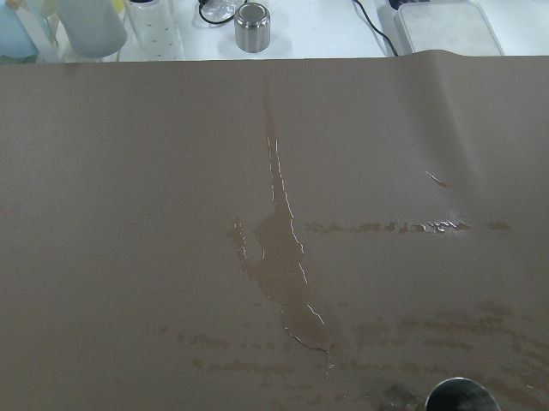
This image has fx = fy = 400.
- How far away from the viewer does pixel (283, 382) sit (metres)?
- 0.347 m
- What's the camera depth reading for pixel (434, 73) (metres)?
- 0.493 m
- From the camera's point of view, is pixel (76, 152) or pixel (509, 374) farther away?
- Pixel (76, 152)
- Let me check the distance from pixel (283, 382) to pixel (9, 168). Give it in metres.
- 0.363 m
